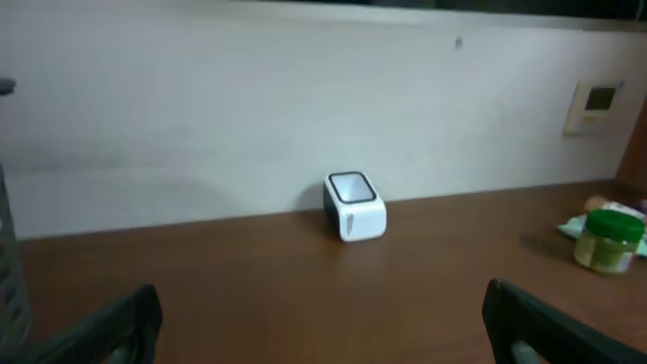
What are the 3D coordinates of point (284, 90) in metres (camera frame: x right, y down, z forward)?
(-0.072, -0.167, 0.592)

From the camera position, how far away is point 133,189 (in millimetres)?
579

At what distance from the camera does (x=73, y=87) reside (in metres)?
0.501

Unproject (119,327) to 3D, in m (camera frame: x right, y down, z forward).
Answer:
(-0.049, 0.034, 0.078)

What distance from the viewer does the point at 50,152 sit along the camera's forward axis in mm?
522

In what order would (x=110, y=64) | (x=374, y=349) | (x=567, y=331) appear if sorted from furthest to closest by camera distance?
(x=110, y=64) → (x=374, y=349) → (x=567, y=331)

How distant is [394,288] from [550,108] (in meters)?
0.634

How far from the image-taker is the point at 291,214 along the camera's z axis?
66.7 centimetres

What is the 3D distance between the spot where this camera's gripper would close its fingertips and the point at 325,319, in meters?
0.342

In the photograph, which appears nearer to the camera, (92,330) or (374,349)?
(92,330)

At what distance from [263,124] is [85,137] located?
0.288 m

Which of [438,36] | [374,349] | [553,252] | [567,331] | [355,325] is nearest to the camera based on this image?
[567,331]

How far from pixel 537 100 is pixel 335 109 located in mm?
497

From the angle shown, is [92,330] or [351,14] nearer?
[92,330]

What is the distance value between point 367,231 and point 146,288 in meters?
0.509

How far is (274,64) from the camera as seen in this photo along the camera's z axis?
1.876 feet

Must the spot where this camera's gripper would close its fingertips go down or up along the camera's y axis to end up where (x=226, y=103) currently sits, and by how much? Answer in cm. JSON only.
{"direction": "up", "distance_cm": 17.3}

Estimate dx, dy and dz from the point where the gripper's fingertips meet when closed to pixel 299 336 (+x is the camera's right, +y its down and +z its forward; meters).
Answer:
(-0.028, 0.145, 0.287)

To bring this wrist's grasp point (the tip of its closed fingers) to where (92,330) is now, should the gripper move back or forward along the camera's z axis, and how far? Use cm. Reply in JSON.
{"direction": "back", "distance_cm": 2.6}

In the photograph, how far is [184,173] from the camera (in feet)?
1.950

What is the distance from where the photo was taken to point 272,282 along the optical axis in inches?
18.57

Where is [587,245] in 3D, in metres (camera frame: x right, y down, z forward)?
(0.417, 0.098, 0.514)

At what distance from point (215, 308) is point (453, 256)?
379 millimetres

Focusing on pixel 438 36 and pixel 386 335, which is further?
pixel 438 36

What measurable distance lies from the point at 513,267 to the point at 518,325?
0.523 m

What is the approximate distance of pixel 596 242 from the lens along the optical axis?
50.0 cm

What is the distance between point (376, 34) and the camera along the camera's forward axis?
0.602m
